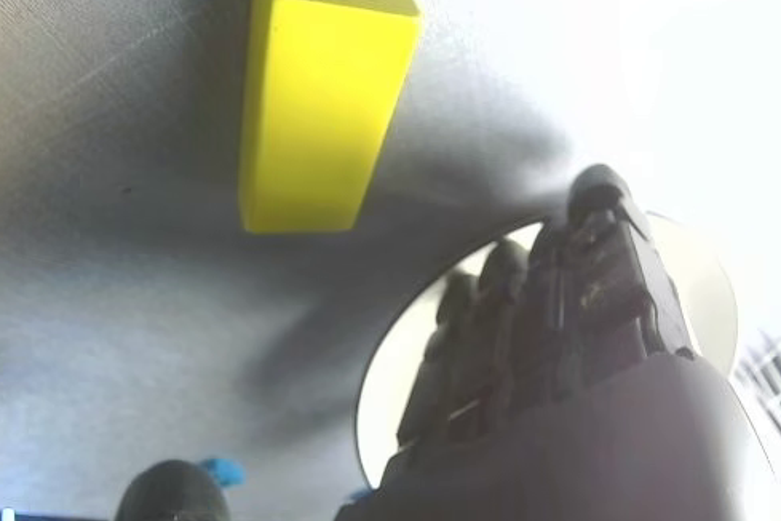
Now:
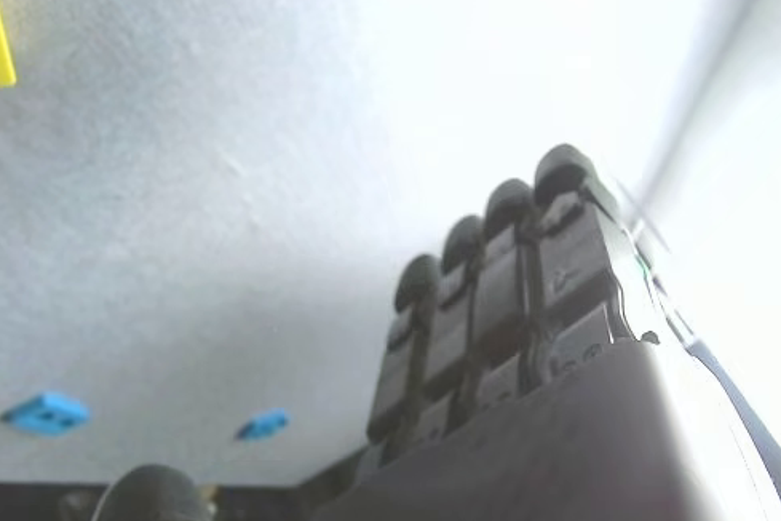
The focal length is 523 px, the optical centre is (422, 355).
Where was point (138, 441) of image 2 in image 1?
[270, 500]
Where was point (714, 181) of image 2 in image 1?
out of view
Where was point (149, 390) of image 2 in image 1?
[302, 461]
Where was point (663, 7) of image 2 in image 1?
out of view
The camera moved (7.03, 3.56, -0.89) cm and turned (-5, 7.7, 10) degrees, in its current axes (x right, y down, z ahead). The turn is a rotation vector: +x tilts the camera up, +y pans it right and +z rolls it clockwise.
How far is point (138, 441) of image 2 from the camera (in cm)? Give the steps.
Match in image 1: (270, 500)
Lens distortion: small
With the camera's turn undone = (270, 500) rotated by (5, -7.7, -10) degrees = (220, 488)
Parallax in x = 220 - 138 = 82 px
Pixels from centre = 220 - 422 = -202 px
Depth = (focal length * move right - pixels from centre * move ahead) / parallax = (523 * 7.03 - (-202) * (-0.89)) / 82 = (3676.69 - 179.78) / 82 = 3496.91 / 82 = 42.6 cm
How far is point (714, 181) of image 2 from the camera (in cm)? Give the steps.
Match in image 1: out of view, so can't triangulate
Depth ≈ 49.4 cm
